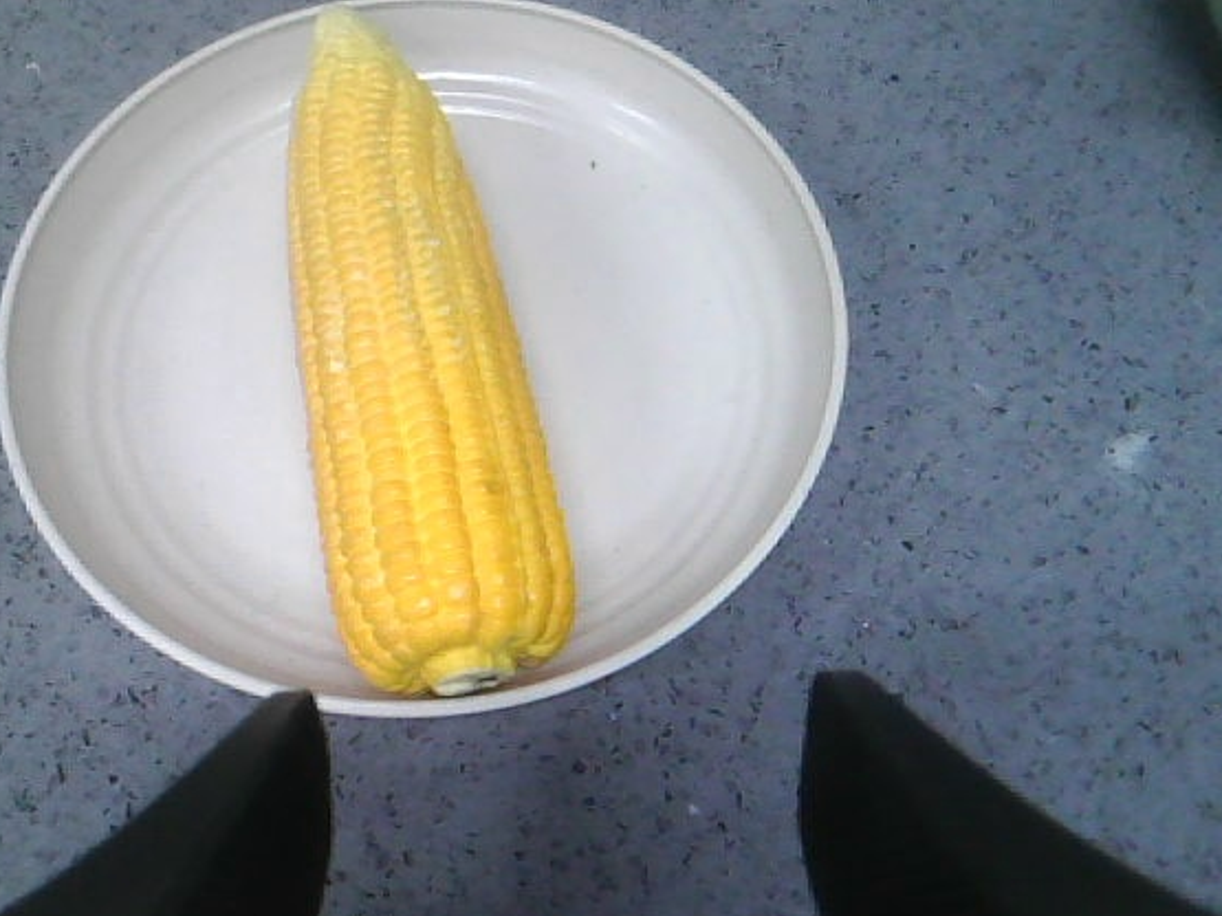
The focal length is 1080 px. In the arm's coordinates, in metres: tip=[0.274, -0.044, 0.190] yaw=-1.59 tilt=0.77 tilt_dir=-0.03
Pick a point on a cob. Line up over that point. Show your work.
Cob: at (448, 564)
Spot straight below the gripper: (547, 829)
Error right in the picture ≈ -0.020 m
Error up in the picture ≈ 0.043 m
Picture right, in the arm's axes = (cos(yaw), sin(yaw)) = (cos(-1.59), sin(-1.59)) = (-0.019, -1.000)
Picture up, in the arm's axes = (-sin(yaw), cos(yaw)) = (1.000, -0.019)
Move = error right × picture right + error up × picture up = -0.020 × (-0.019, -1.000) + 0.043 × (1.000, -0.019) = (0.043, 0.019) m
Goal = tip + move = (0.274, -0.044) + (0.043, 0.019) = (0.317, -0.025) m
Distance to move = √(0.043² + 0.019²) = 0.047 m
Lined up before moving (within 0.02 m)? 0.047 ≥ 0.02, so no
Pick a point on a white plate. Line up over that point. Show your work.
White plate: at (668, 260)
Spot straight below the gripper: (547, 829)
Error right in the picture ≈ 0.030 m
Error up in the picture ≈ 0.143 m
Picture right, in the arm's axes = (cos(yaw), sin(yaw)) = (cos(-1.59), sin(-1.59)) = (-0.019, -1.000)
Picture up, in the arm's axes = (-sin(yaw), cos(yaw)) = (1.000, -0.019)
Move = error right × picture right + error up × picture up = 0.030 × (-0.019, -1.000) + 0.143 × (1.000, -0.019) = (0.142, -0.033) m
Goal = tip + move = (0.274, -0.044) + (0.142, -0.033) = (0.416, -0.077) m
Distance to move = √(0.142² + (-0.033)²) = 0.146 m
Lined up before moving (within 0.02 m)? 0.146 ≥ 0.02, so no
